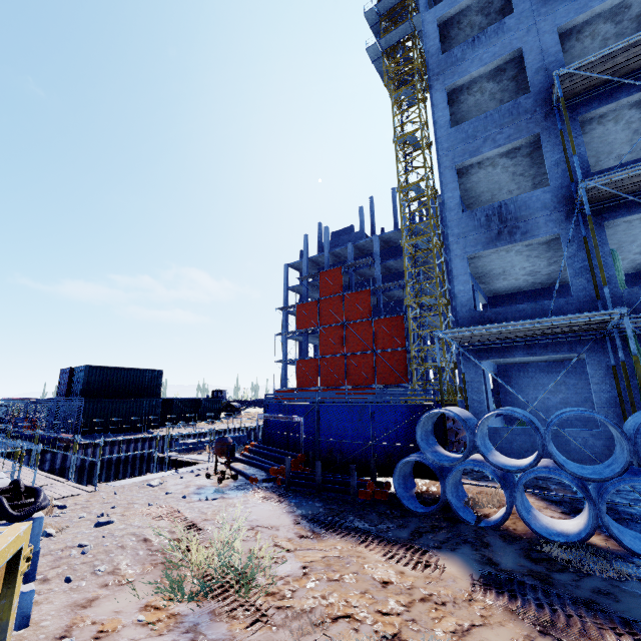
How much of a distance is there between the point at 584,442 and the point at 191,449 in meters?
15.5

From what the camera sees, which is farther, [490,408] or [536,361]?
[536,361]

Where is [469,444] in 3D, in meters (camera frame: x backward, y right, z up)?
(-6.79, 3.15, -2.62)

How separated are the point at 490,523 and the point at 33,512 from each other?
7.45m

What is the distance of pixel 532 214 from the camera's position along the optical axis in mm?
11188

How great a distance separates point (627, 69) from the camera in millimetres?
9953

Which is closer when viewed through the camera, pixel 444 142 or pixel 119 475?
pixel 444 142

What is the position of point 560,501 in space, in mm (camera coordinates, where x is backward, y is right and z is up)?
(-7426, 5558, -4189)

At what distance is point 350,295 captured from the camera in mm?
41344

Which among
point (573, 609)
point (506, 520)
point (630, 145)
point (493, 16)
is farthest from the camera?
point (493, 16)

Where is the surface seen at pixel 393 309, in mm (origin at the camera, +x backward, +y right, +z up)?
(-44125, 9997, 1448)

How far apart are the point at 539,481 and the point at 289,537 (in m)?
6.77

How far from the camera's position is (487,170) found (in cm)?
1420

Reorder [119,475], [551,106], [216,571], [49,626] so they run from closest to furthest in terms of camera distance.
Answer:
[49,626]
[216,571]
[551,106]
[119,475]

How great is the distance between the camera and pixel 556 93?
10680mm

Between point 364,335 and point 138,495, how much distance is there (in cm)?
3219

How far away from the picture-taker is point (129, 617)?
4.02 meters

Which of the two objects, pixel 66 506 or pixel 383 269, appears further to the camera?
pixel 383 269

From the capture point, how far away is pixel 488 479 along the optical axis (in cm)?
911

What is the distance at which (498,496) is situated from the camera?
7.53 m

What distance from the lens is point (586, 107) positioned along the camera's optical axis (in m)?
10.8

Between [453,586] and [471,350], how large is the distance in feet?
27.2

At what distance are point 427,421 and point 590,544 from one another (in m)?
3.37
